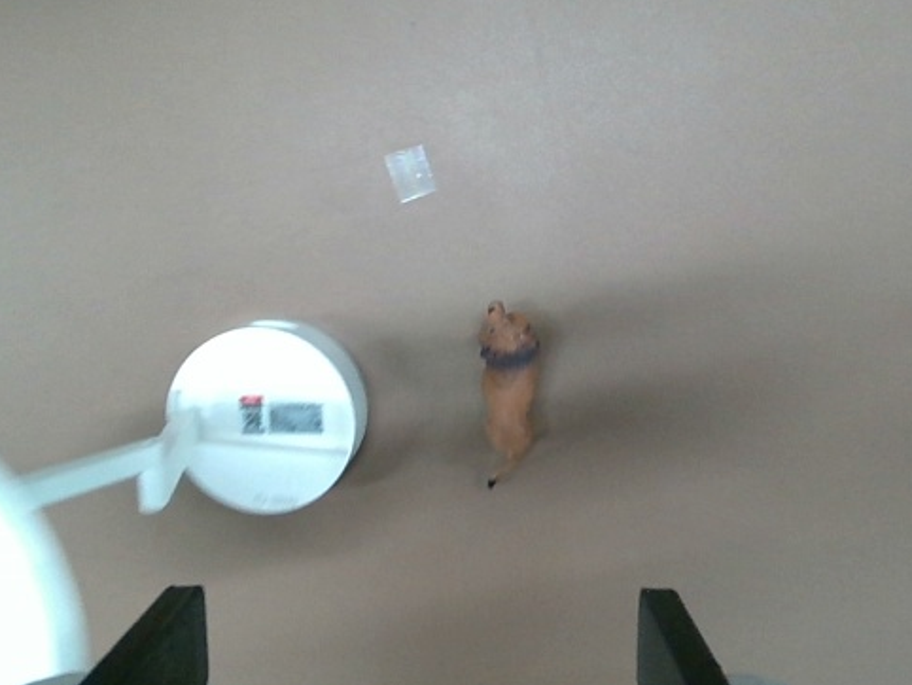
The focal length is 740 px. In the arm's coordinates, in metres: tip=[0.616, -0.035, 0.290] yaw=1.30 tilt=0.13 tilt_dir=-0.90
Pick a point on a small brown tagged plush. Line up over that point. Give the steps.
Small brown tagged plush: at (509, 343)
Spot straight below the gripper: (486, 357)
Error right in the image ~ 0.013 m
Error up in the image ~ 0.010 m
Image right, in the arm's axes = (cos(yaw), sin(yaw)) = (cos(1.30), sin(1.30)) = (0.267, 0.964)
Image up, in the arm's axes = (-sin(yaw), cos(yaw)) = (-0.964, 0.267)
Move = error right * image right + error up * image up = 0.013 * (0.267, 0.964) + 0.010 * (-0.964, 0.267) = (-0.006, 0.015) m
New position = tip + move = (0.616, -0.035) + (-0.006, 0.015) = (0.610, -0.020) m
Distance to move = sqrt((-0.006)**2 + 0.015**2) = 0.016 m
Lined up before the move (within 0.02 m)? 0.016 < 0.02, so yes
